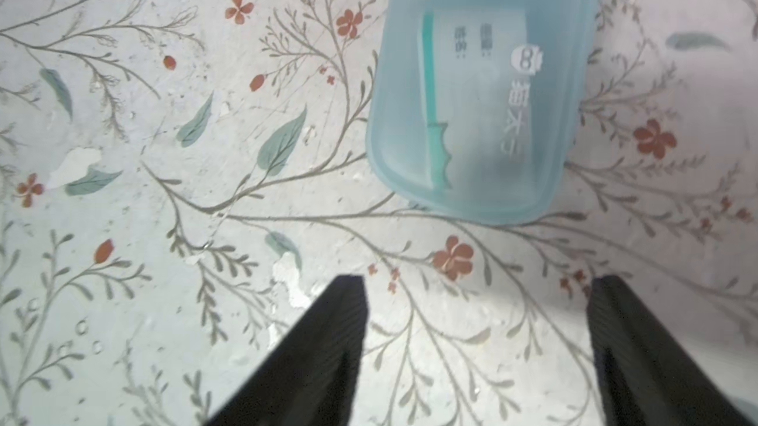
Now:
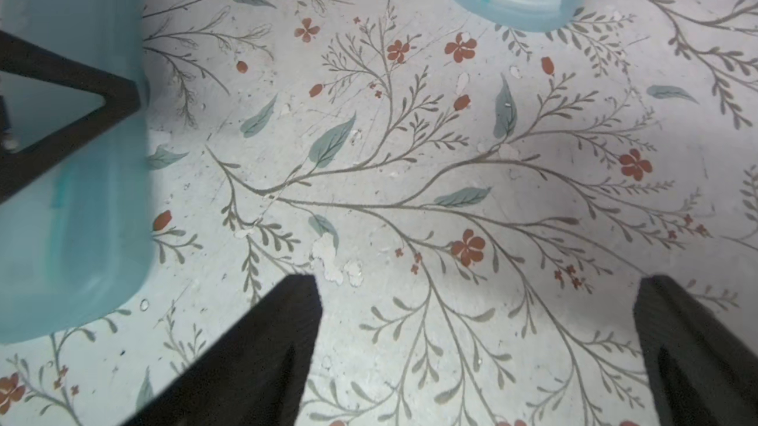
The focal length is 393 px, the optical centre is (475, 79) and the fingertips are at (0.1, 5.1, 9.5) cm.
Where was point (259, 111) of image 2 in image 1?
[195, 114]
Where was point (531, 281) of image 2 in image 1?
[532, 293]
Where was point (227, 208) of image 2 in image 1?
[173, 231]
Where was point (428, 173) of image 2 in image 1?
[398, 171]
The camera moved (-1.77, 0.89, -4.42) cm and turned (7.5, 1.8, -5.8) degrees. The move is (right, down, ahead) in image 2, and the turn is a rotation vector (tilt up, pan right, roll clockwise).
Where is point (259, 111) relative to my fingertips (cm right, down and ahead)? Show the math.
Match in image 1: (195, 114)
Lens distortion: small
With the camera's turn undone = (195, 114) rotated by (-7.5, -1.8, 5.8) degrees = (166, 138)
Disparity in x = 166 − 259 = -93 px
Pixels from centre = 166 − 475 = -309 px
Depth = (focal length × move right − pixels from centre × move ahead) / disparity = (393 × (-1.77) − (-309) × (-4.42)) / (-93) = (-695.61 − 1365.78) / (-93) = -2061.39 / (-93) = 22.2 cm
Right of the camera = (x − centre x) × depth / focal length = (259 − 475) × 22.2 / 393 = -12.2 cm
Down from the camera = (y − centre y) × depth / focal length = (111 − 79) × 22.2 / 393 = 1.8 cm
Offset = (right, down, depth) − fingertips = (-12.2, 1.8, 22.2) − (0.1, 5.1, 9.5) = (-12.3, -3.3, 12.7) cm
If I closed now, would that point be between the fingertips? no
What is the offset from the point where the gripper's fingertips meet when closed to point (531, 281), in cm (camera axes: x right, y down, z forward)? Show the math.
Match in image 1: (532, 293)
Lens distortion: small
With the camera's turn undone = (532, 293) rotated by (-7.5, -1.8, 5.8) degrees = (497, 369)
Disparity in y = 369 − 281 = 88 px
Pixels from centre = 369 − 79 = 290 px
Depth = (focal length × move down − pixels from centre × move ahead) / disparity = (393 × 0.89 − 290 × (-4.42)) / 88 = (349.77 − (-1281.8)) / 88 = 1631.57 / 88 = 18.5 cm
Right of the camera ≈ 2.7 cm
Down from the camera ≈ 8.9 cm
Offset = (right, down, depth) − fingertips = (2.7, 8.9, 18.5) − (0.1, 5.1, 9.5) = (2.6, 3.8, 9.0) cm
If I closed now, would that point be between the fingertips? no
